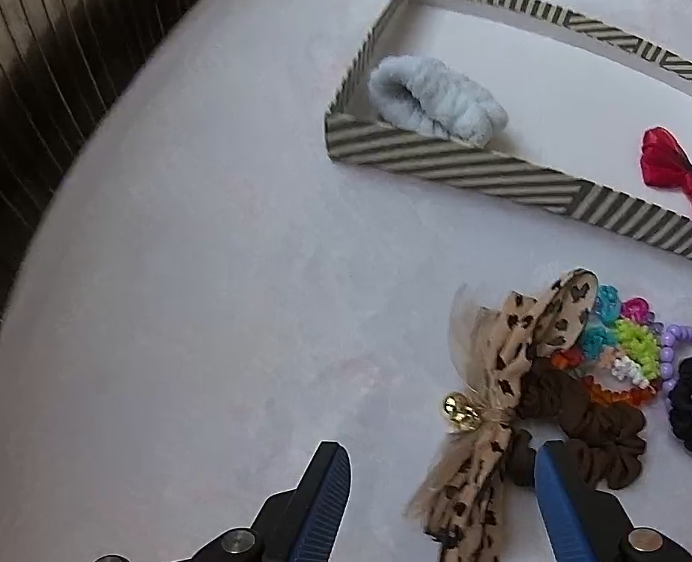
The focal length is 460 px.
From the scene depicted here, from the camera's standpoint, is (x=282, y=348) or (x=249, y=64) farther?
(x=249, y=64)

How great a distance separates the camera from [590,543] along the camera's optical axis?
6.4 cm

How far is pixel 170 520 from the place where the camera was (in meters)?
0.179

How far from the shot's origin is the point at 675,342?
212mm

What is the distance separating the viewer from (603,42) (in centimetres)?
33.4

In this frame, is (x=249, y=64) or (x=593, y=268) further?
(x=249, y=64)

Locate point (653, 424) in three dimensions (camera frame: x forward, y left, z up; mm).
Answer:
(192, -158, -73)

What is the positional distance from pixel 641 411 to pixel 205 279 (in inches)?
9.02

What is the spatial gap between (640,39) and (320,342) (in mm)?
383

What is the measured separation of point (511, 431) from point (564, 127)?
0.745ft

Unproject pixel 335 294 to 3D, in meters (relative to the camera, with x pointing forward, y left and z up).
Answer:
(0.229, 0.005, -0.007)

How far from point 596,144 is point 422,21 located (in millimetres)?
185

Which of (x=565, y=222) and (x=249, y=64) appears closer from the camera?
(x=565, y=222)

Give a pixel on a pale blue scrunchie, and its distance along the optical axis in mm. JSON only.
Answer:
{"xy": [436, 95], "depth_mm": 252}

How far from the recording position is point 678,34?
1.157 feet

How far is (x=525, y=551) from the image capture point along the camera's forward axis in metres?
0.167

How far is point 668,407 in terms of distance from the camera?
193 millimetres

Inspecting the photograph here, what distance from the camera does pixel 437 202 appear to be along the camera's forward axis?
25.6cm

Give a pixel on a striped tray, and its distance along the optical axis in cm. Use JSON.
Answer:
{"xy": [466, 165], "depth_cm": 24.2}
